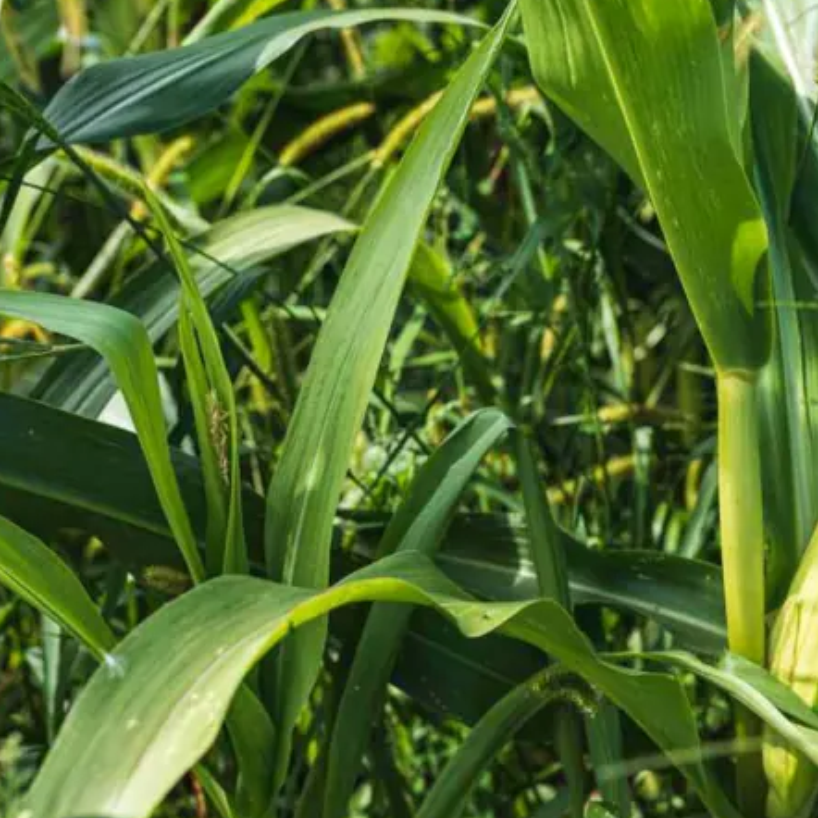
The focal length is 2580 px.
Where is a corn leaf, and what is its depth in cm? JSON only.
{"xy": [354, 374], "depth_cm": 111.2}
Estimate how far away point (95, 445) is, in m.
1.123
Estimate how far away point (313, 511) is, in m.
1.101
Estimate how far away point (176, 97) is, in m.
1.221
